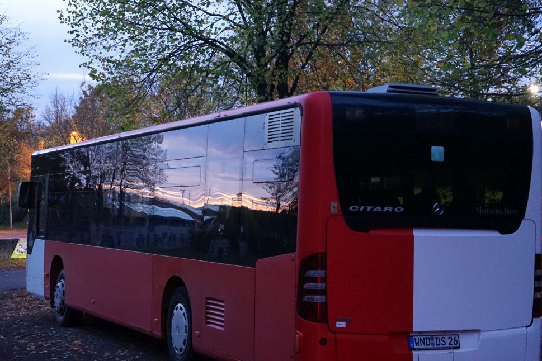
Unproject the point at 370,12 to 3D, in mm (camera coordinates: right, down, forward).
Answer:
(2281, -3872, 19929)

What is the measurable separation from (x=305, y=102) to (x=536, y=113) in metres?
2.38

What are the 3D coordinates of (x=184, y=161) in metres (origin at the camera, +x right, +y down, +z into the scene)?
(-1.05, -0.23, 10.52)

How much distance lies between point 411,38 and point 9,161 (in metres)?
40.7

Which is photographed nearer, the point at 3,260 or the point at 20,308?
the point at 20,308

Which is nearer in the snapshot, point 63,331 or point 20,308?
point 63,331

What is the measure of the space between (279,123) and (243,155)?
843 millimetres

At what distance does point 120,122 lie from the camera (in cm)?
2159

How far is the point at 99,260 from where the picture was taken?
1317 centimetres

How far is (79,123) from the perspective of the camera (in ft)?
190

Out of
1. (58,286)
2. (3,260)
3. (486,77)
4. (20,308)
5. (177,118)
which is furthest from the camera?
(3,260)

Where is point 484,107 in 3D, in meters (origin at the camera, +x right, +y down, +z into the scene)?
(2.05, -0.71, 8.27)

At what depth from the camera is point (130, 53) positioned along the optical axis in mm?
20344

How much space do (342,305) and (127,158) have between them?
5.73 m

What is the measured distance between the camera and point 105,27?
20492mm

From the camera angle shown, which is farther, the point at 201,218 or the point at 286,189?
the point at 201,218

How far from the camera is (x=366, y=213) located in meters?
7.70

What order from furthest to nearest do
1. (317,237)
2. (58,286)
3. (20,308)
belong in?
1. (20,308)
2. (58,286)
3. (317,237)

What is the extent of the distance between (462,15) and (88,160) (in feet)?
20.6

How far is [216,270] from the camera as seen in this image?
930 cm

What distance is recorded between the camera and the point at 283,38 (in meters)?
19.3

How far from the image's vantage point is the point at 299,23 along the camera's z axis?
1943 cm

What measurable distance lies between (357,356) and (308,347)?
1.47ft
